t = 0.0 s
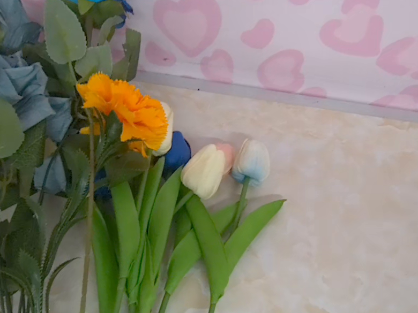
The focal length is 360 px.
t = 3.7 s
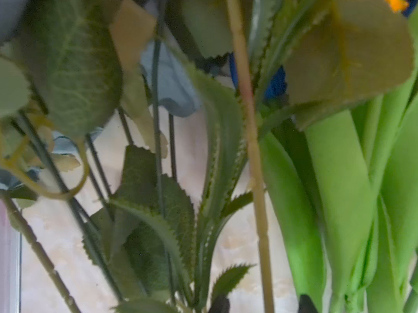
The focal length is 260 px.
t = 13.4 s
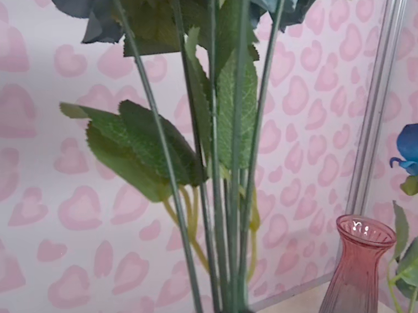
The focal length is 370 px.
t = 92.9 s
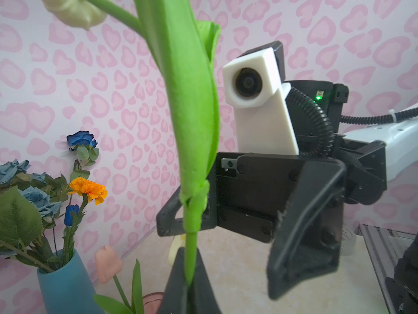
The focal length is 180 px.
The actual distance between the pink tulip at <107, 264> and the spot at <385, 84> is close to 820 mm.
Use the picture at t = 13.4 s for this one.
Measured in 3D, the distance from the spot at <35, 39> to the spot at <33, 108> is 79 mm.
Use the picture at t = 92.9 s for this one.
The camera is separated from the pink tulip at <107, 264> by 231 mm.
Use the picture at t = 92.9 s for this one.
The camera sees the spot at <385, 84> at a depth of 589 mm.
